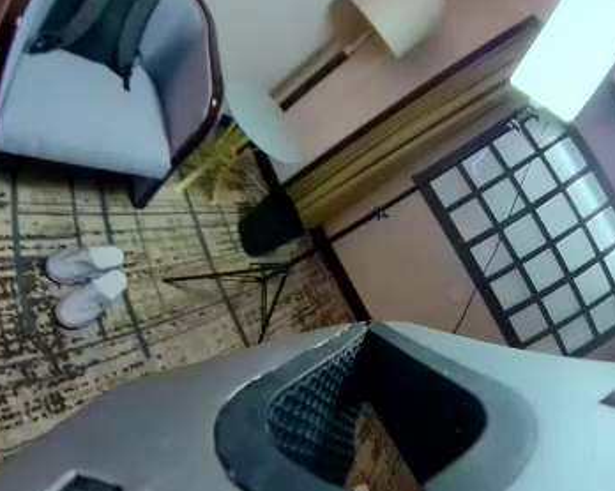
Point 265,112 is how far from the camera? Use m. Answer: The depth is 1.262m.
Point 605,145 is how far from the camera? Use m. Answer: The depth is 0.979m.
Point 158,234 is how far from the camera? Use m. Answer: The depth is 1.190m.
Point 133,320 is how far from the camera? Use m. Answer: The depth is 1.030m.
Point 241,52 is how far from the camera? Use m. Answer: The depth is 1.286m.
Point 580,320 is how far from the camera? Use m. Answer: The depth is 1.254m.
